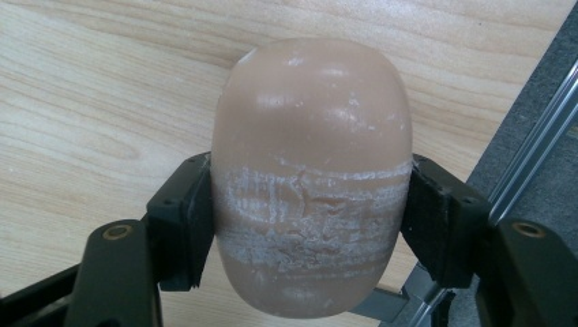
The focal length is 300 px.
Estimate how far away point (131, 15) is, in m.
0.111
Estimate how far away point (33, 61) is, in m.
0.118
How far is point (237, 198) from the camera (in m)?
0.078
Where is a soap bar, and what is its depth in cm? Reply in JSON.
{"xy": [311, 150], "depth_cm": 7.1}
